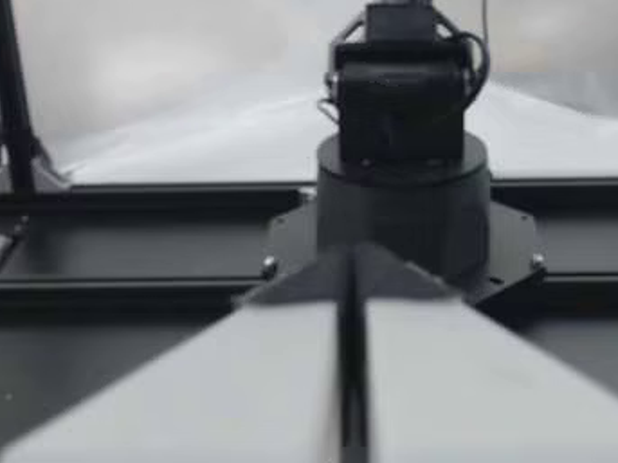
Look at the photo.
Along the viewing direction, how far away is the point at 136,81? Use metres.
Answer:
I'd say 1.205 m.
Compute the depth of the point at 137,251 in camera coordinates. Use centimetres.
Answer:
Approximately 95.0 cm.
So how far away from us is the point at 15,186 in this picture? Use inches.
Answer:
41.9 in.
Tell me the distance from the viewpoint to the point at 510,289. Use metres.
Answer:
Roughly 0.807 m from the viewpoint.
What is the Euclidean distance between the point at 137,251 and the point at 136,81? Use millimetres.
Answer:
About 309 mm, straight-line.
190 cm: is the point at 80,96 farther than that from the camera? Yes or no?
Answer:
no
